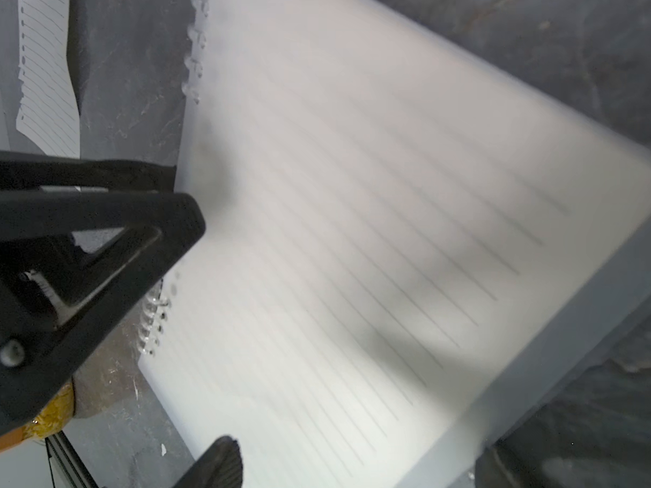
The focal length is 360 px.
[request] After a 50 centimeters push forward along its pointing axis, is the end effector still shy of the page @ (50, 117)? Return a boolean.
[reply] False
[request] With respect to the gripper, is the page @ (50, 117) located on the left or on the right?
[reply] left
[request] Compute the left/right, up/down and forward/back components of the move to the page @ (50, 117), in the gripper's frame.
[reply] 26.1 centimeters to the left, 4.5 centimeters up and 25.0 centimeters forward
